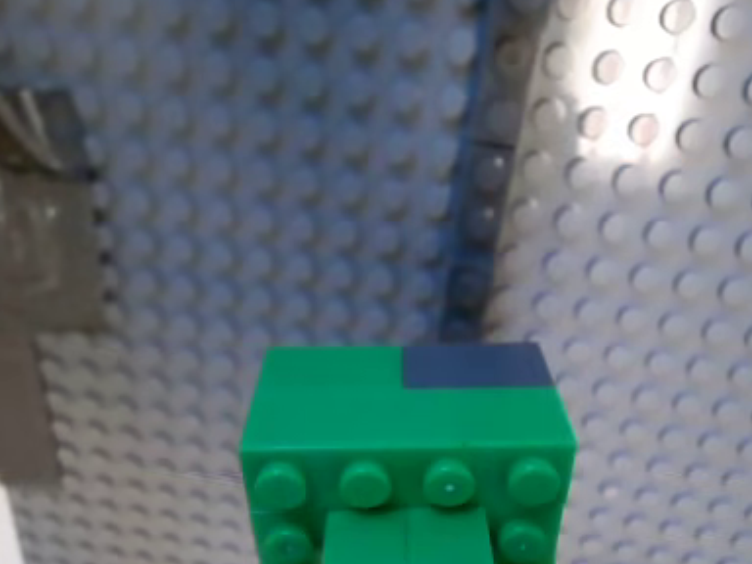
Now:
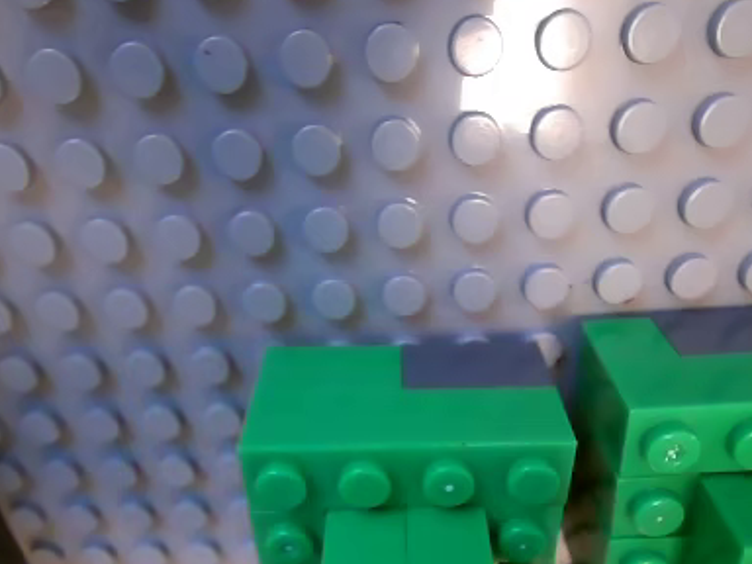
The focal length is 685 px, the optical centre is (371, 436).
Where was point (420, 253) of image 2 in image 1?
out of view
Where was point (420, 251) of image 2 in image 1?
out of view
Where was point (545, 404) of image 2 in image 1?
on the gripper
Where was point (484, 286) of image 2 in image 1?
out of view
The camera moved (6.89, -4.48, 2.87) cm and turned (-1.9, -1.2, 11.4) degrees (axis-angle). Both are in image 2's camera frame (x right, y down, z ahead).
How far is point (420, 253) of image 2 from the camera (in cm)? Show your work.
Match in image 1: out of view, so can't triangulate
Depth ≈ 7.3 cm
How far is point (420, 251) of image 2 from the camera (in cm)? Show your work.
Match in image 1: out of view, so can't triangulate
Depth ≈ 7.3 cm
